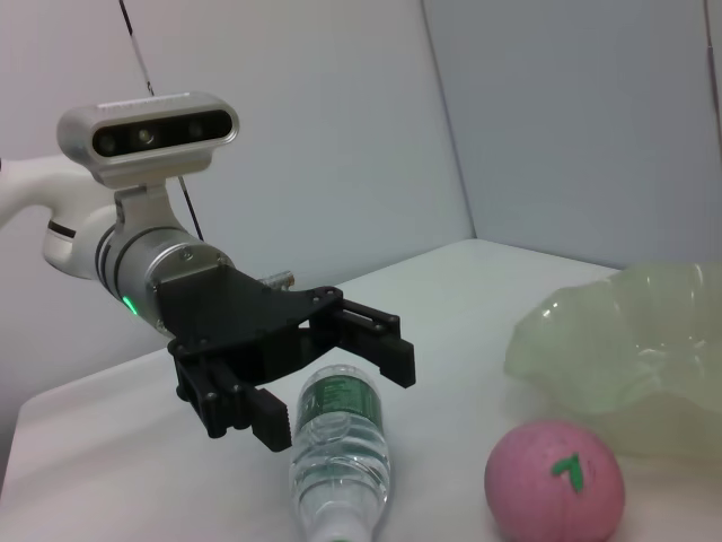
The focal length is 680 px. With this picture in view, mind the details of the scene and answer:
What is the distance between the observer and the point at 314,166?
86.6cm

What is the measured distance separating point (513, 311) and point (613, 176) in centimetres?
16.0

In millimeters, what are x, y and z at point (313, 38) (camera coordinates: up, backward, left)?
(283, -832, 67)

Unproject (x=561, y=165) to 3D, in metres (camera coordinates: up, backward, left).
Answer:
(0.113, -0.723, -0.203)

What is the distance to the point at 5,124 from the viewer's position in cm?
75.2

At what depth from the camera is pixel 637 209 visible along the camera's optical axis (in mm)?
644

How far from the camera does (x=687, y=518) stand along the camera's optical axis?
345mm

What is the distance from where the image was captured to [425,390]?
21.51 inches

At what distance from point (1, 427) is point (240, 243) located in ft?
1.129

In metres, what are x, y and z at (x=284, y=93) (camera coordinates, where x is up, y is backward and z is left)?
(0.219, -0.837, 0.102)

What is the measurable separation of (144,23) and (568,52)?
0.466 meters

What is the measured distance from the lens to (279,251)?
2.887ft

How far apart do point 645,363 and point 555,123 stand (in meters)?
0.306

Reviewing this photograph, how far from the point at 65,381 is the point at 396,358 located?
0.630 metres

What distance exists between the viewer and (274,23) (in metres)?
0.816

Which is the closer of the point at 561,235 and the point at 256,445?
the point at 256,445

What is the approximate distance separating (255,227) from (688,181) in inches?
19.74

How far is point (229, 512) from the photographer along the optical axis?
45.2cm

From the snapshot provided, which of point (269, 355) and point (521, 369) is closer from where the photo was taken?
point (269, 355)

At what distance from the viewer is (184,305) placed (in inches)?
13.52

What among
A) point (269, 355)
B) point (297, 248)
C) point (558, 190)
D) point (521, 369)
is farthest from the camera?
point (297, 248)

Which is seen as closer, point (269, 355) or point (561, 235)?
point (269, 355)

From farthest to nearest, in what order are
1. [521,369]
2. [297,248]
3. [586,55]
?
[297,248]
[586,55]
[521,369]
